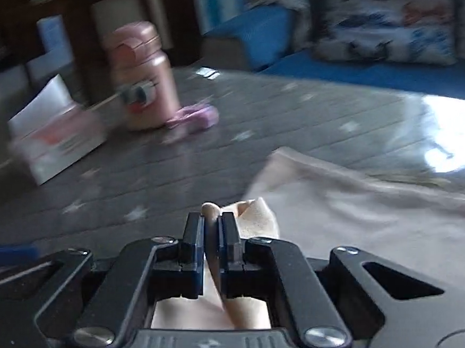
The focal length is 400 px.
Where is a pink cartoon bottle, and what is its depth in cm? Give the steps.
Position in the image: (142, 77)
Edge pixels: (128, 23), (155, 127)
Apparent size = sqrt((155 - 128)^2 + (127 - 23)^2) = 107 px
True size ≈ 15.8 cm
Depth = focal length * true size / apparent size = 400 * 15.8 / 107 = 59.1 cm
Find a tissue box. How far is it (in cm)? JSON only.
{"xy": [53, 131], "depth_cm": 51.9}
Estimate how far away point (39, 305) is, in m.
0.06
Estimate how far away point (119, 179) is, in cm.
48.2
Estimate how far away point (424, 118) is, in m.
0.47
